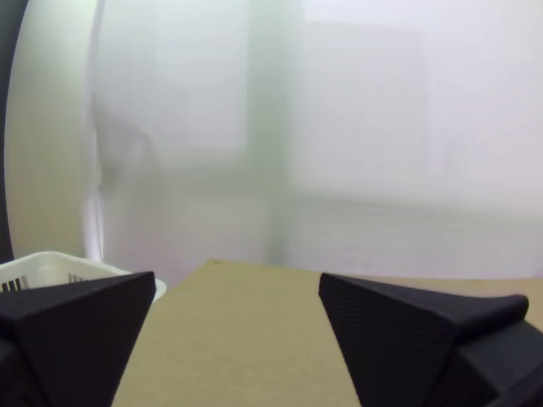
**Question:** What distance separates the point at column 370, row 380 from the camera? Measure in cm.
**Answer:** 7.1 centimeters

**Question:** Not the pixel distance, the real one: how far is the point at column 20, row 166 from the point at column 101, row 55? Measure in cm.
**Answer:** 52.8 centimeters

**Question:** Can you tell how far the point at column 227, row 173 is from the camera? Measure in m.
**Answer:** 0.635 meters

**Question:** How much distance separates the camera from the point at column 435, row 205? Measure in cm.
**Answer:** 57.0 centimeters

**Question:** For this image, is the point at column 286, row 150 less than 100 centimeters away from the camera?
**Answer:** yes

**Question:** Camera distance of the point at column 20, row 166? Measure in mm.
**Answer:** 715 millimeters

